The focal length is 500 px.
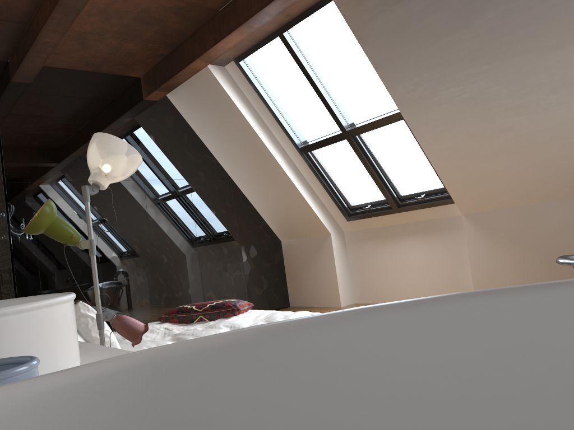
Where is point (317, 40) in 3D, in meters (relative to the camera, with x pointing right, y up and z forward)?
(0.31, 1.80, 5.12)

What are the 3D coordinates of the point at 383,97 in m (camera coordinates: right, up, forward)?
(1.00, 1.22, 5.16)

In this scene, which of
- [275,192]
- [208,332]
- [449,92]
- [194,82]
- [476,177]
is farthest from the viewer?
[275,192]

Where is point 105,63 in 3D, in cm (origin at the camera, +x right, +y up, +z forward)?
(-217, 181, 592)

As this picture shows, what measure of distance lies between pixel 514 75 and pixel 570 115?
54 centimetres

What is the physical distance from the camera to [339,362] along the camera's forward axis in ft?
0.67

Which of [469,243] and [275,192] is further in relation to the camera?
[275,192]

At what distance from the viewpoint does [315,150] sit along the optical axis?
6.26 metres

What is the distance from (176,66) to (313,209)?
2.47 m

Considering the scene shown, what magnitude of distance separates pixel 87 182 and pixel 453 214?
14.0 ft

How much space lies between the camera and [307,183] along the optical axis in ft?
21.8

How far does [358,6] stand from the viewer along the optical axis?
4.32 meters

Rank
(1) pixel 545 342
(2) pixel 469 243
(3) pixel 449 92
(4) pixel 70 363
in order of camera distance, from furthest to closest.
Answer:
1. (2) pixel 469 243
2. (3) pixel 449 92
3. (4) pixel 70 363
4. (1) pixel 545 342

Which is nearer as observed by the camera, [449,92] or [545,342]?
[545,342]

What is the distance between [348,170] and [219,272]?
228cm

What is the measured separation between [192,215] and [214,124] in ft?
4.13

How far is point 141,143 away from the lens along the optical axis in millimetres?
6396

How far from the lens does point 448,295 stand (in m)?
0.22

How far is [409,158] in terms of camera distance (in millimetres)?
5533

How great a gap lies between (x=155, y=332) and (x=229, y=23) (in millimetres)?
3019

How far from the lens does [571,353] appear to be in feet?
0.68

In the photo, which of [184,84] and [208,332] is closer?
[208,332]

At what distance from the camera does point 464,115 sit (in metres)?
4.47
